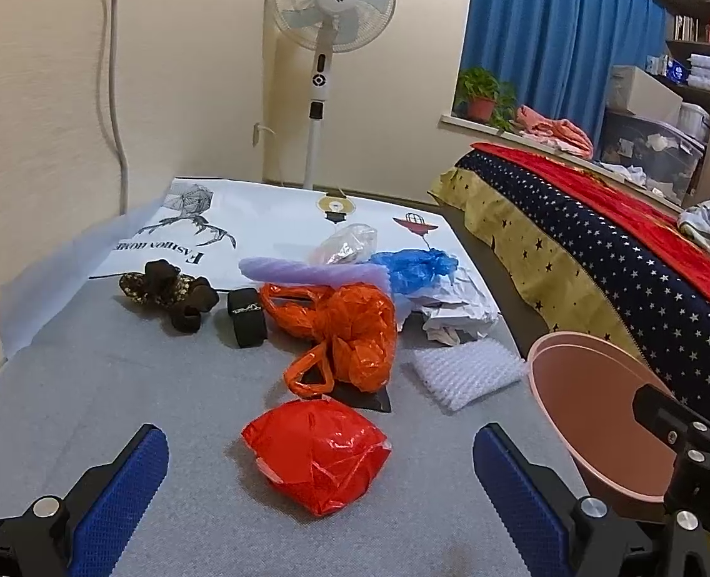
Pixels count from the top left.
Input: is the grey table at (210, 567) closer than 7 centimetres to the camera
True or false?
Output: False
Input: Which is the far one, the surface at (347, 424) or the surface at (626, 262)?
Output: The surface at (626, 262)
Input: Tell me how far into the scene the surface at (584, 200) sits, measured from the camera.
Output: 62.4 centimetres
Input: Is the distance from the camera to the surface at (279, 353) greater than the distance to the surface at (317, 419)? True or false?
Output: True
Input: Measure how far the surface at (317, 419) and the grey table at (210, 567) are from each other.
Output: 10.8 centimetres
